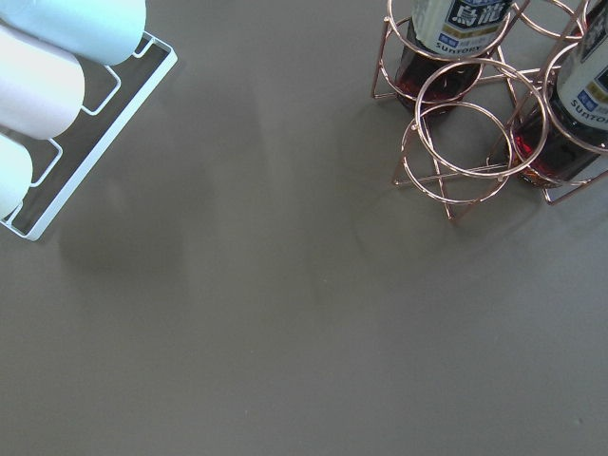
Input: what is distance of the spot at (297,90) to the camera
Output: about 43.3 cm
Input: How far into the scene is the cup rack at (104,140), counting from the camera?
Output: about 42.4 cm
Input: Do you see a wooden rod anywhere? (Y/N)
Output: N
